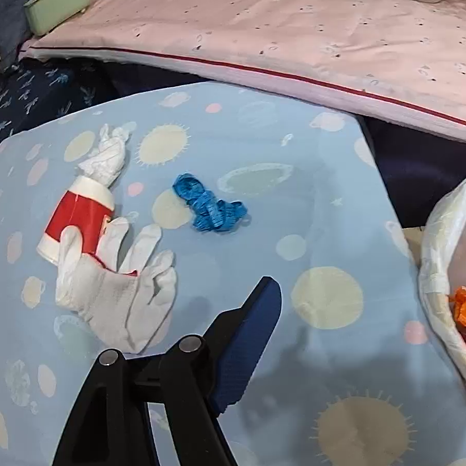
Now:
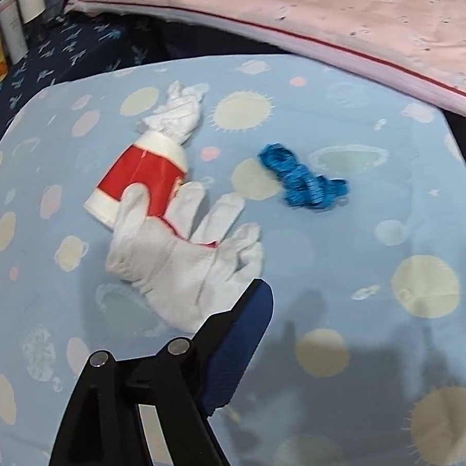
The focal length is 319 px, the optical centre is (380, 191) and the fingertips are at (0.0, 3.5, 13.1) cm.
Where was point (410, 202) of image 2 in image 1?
[311, 215]
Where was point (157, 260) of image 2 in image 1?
[92, 291]
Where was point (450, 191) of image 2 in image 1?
[355, 198]
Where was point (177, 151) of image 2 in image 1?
[103, 192]
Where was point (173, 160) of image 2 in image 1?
[99, 201]
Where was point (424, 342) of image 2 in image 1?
[326, 353]
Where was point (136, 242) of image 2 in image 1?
[75, 277]
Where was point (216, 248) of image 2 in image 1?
[138, 276]
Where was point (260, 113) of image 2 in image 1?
[178, 145]
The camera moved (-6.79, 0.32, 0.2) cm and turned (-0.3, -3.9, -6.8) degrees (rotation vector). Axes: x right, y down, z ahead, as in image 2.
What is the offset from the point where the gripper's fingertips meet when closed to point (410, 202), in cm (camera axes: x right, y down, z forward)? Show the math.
In image 1: (311, 215)
Lens distortion: small
Corrected for the turn = (311, 215) rotated by (0.3, 3.9, 6.8) degrees = (331, 206)
Parallax in x = 331 − 410 = -79 px
Pixels from centre = 331 − 380 = -49 px
Depth = (focal length × move right − pixels from centre × move ahead) ÷ parallax = (319 × (-6.79) − (-49) × 0.2) ÷ (-79) = (-2166.01 − (-9.8)) ÷ (-79) = -2156.21 ÷ (-79) = 27.3 cm
Right of the camera = (x − centre x) × depth ÷ focal length = (410 − 380) × 27.3 ÷ 319 = 2.6 cm
Down from the camera = (y − centre y) × depth ÷ focal length = (202 − 191) × 27.3 ÷ 319 = 0.9 cm
Offset = (right, down, depth) − fingertips = (2.6, 0.9, 27.3) − (0.0, 3.5, 13.1) = (2.6, -2.6, 14.2) cm
Between the fingers? no
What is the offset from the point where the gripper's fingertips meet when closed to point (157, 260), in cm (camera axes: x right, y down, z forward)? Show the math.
In image 1: (92, 291)
Lens distortion: too large to triangulate
Depth ≈ 17.3 cm
Right of the camera ≈ -15.0 cm
Down from the camera ≈ 4.7 cm
Offset = (right, down, depth) − fingertips = (-15.0, 4.7, 17.3) − (0.0, 3.5, 13.1) = (-15.0, 1.2, 4.2) cm
Between the fingers? no
